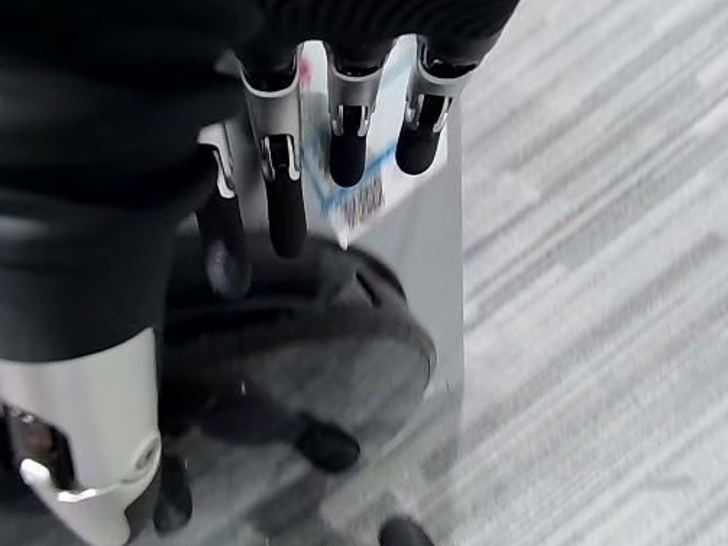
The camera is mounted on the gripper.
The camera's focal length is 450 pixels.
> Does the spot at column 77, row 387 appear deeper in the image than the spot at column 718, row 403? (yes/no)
No.
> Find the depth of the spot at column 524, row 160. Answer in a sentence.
It's 85.0 cm away.
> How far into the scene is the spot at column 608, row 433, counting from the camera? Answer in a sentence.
That's 63.7 cm.
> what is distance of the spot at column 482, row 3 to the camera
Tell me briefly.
Roughly 7.6 cm from the viewpoint.
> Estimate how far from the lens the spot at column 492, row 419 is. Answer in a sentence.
The camera is 66.9 cm from the spot at column 492, row 419.
